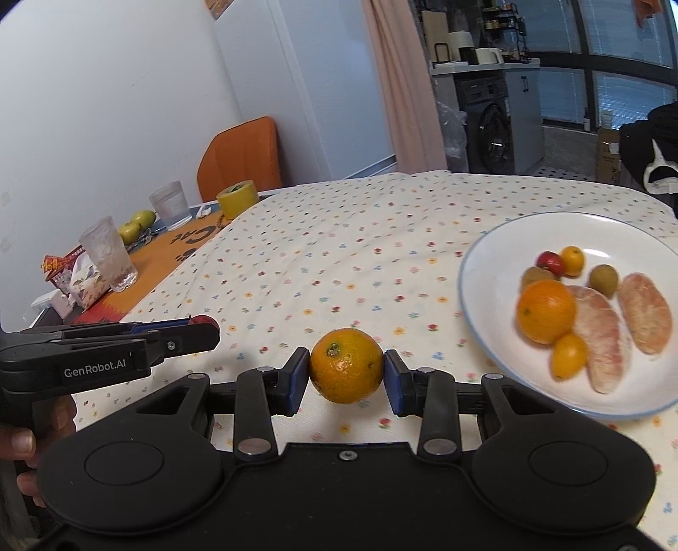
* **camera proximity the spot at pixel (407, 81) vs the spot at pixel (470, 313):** the spot at pixel (470, 313)
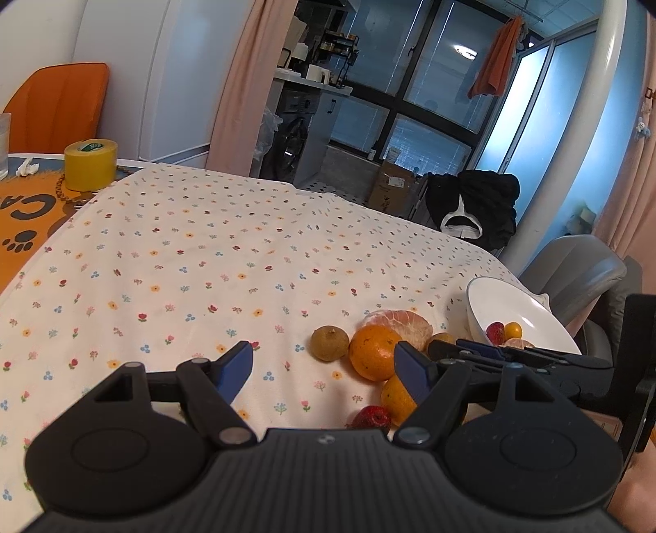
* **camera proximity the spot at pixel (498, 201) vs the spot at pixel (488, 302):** the spot at pixel (488, 302)
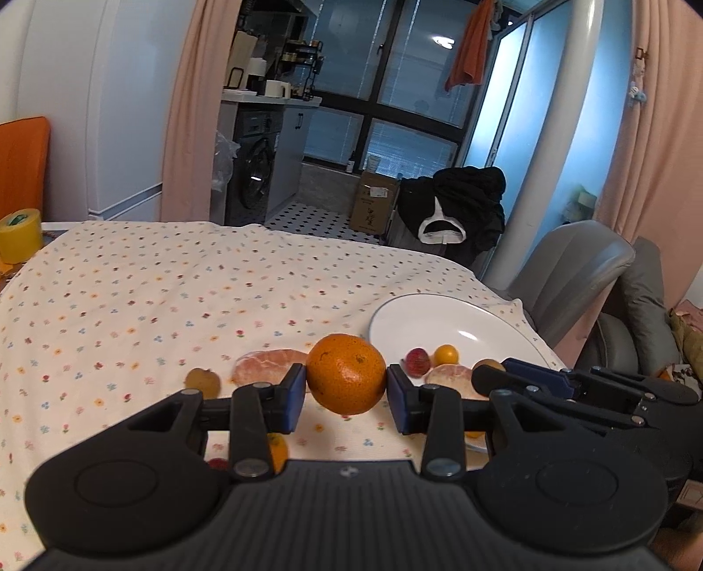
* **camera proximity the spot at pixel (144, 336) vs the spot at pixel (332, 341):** the spot at pixel (332, 341)
